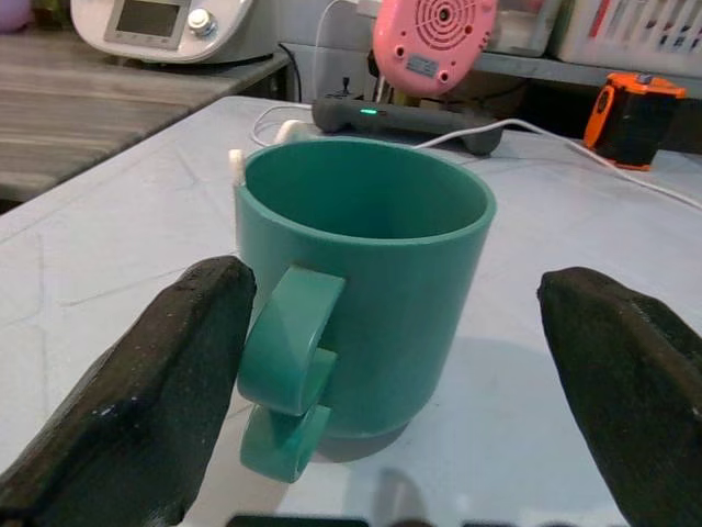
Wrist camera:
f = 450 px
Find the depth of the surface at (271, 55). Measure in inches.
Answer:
32.1 in
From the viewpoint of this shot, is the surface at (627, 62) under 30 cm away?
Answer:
no
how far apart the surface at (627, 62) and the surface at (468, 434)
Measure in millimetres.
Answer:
528 mm
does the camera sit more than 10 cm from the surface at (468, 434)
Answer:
yes
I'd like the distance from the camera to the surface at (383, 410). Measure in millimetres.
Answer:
135 mm
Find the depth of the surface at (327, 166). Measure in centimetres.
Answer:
17.2 cm
